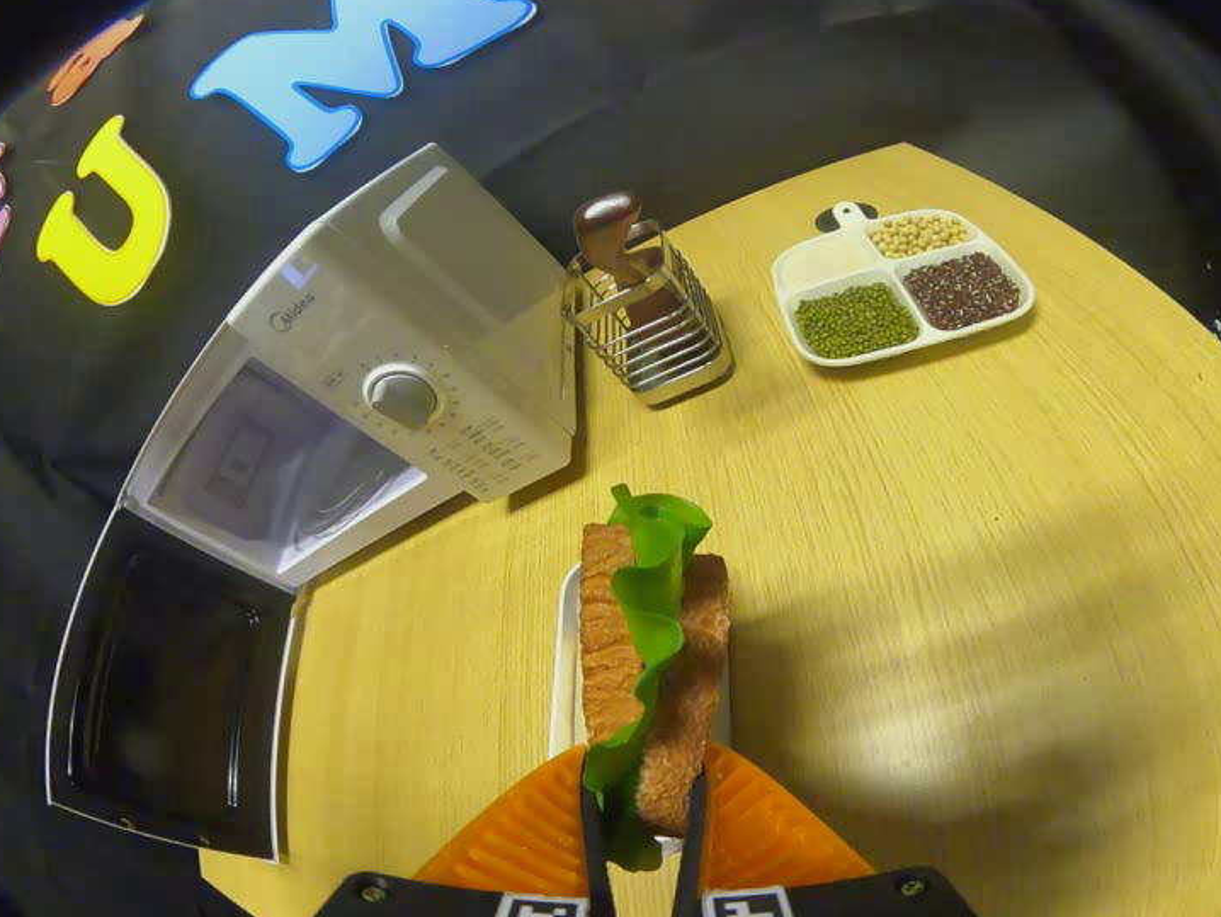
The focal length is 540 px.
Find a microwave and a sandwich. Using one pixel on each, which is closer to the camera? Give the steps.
Microwave: at (376, 392), depth ≈ 27.4 cm
Sandwich: at (655, 587), depth ≈ 11.2 cm
Comparison: 11.2 < 27.4
Closer: sandwich
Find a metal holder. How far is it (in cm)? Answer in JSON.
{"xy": [670, 353], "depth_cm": 32.2}
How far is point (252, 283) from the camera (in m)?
0.488
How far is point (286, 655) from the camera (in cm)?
47.5
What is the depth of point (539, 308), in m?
0.401
